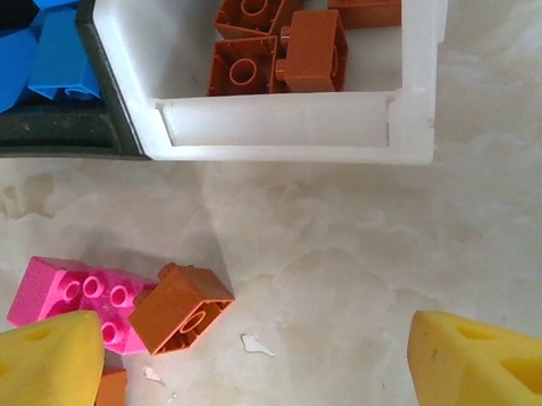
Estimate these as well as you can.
<question>Measured against the pink brick seen at x=57, y=286, does the orange-brown lego seen at x=174, y=313 sit left or right in the frame?</question>
<answer>right</answer>
<question>Would the fingertips stop short of being level with the orange-brown lego seen at x=174, y=313 if the gripper moved 8 cm the way it points?</question>
<answer>no</answer>
